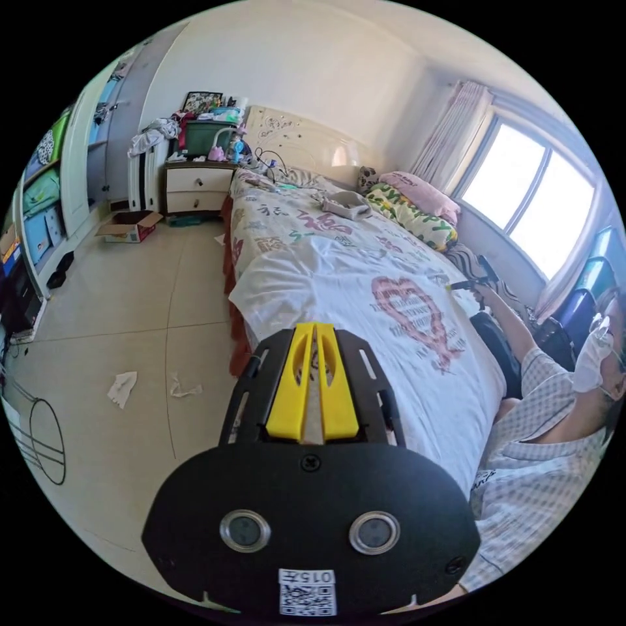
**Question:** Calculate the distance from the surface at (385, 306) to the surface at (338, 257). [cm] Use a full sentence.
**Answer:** The actual distance between the surface at (385, 306) and the surface at (338, 257) is close to 20.7cm.

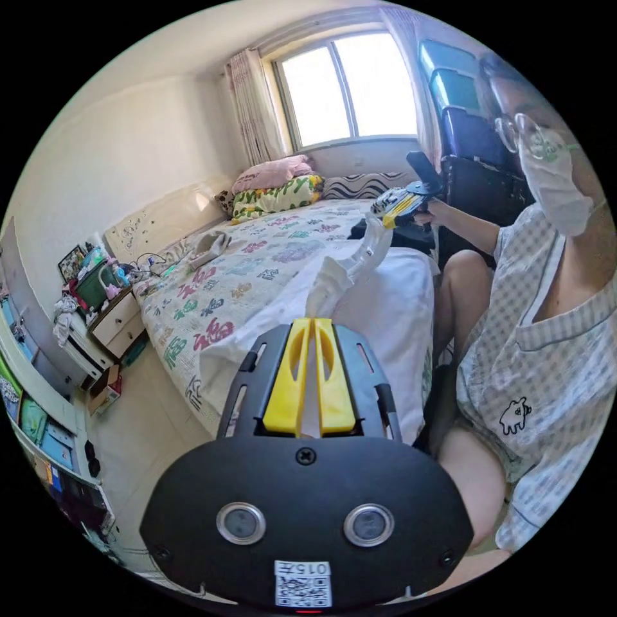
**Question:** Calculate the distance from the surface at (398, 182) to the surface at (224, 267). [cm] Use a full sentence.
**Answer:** The actual distance between the surface at (398, 182) and the surface at (224, 267) is close to 156.5cm.

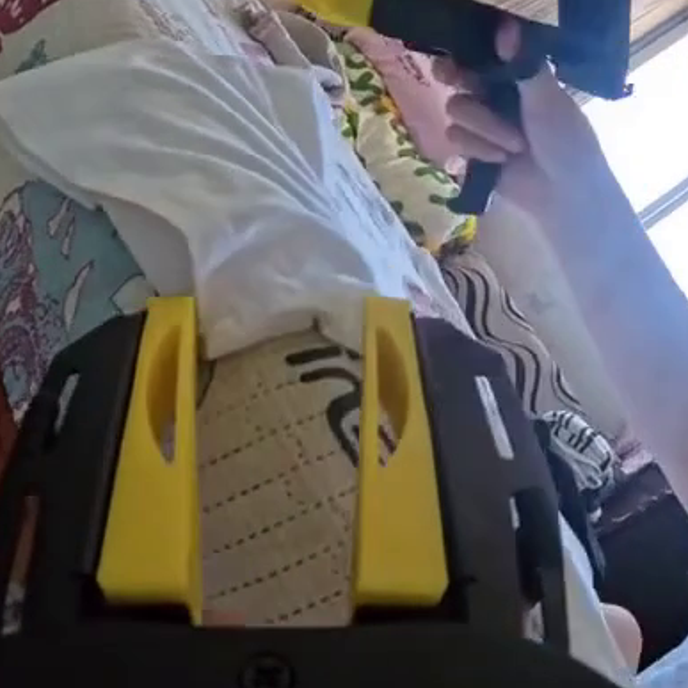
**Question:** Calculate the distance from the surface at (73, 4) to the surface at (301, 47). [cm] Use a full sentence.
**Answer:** The actual distance between the surface at (73, 4) and the surface at (301, 47) is close to 79.9cm.

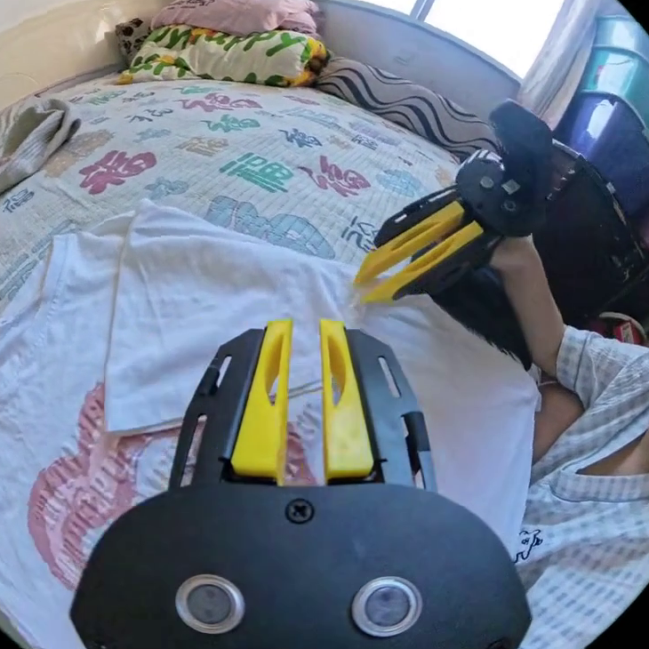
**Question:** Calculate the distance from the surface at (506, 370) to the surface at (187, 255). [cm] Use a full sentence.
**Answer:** The actual distance between the surface at (506, 370) and the surface at (187, 255) is close to 44.5cm.

